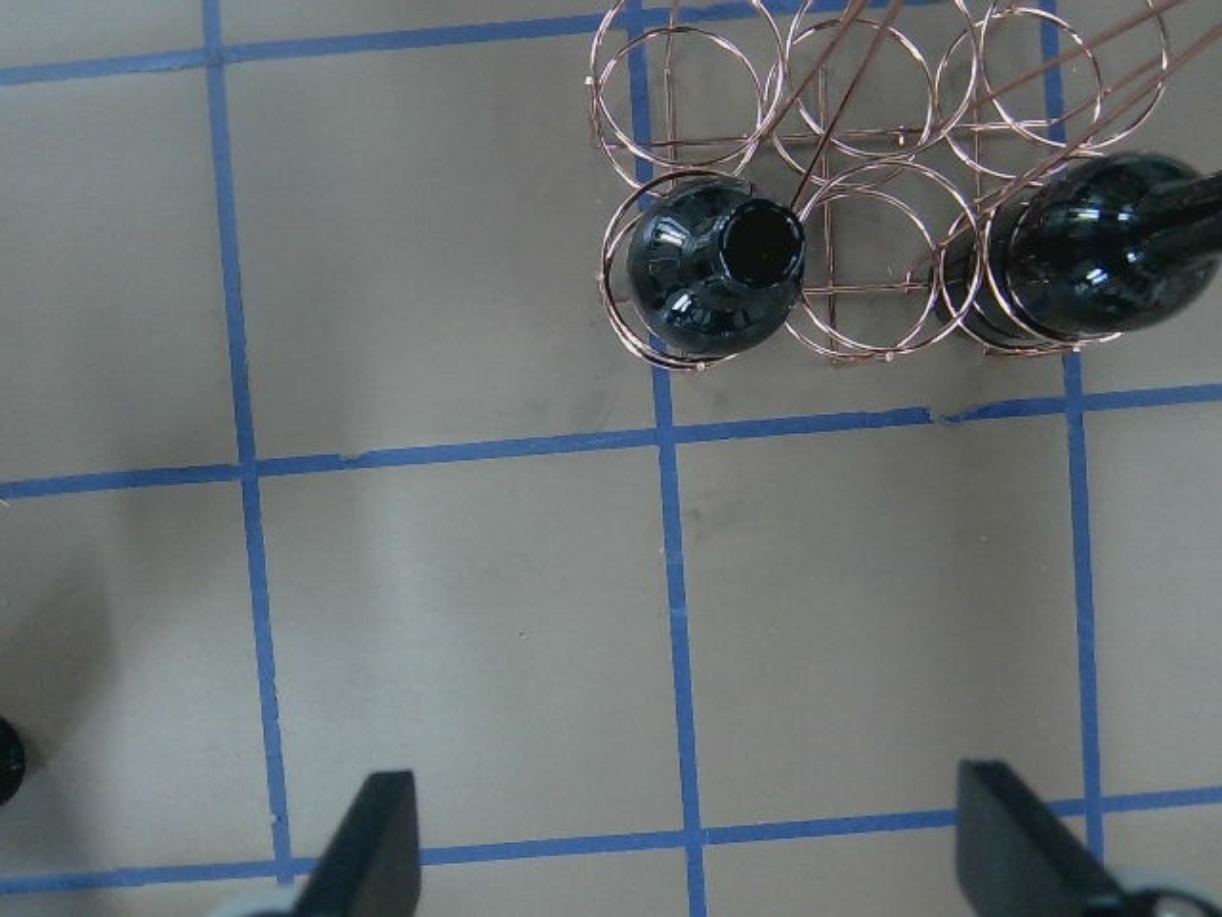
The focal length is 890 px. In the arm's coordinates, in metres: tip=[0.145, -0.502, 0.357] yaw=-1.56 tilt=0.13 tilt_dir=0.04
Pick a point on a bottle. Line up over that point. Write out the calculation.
Bottle: at (715, 249)
Going straight down, the gripper lands at: (641, 567)
Offset right in the picture ≈ 0.020 m
Offset up in the picture ≈ 0.122 m
Picture right, in the arm's axes = (cos(yaw), sin(yaw)) = (cos(-1.56), sin(-1.56)) = (0.011, -1.000)
Picture up, in the arm's axes = (-sin(yaw), cos(yaw)) = (1.000, 0.011)
Move = offset right × picture right + offset up × picture up = 0.020 × (0.011, -1.000) + 0.122 × (1.000, 0.011) = (0.122, -0.019) m
Goal = tip + move = (0.145, -0.502) + (0.122, -0.019) = (0.267, -0.521) m
Length of the move = √(0.122² + (-0.019)²) = 0.123 m
Lined up before the move (within 0.02 m)? 0.123 ≥ 0.02, so no
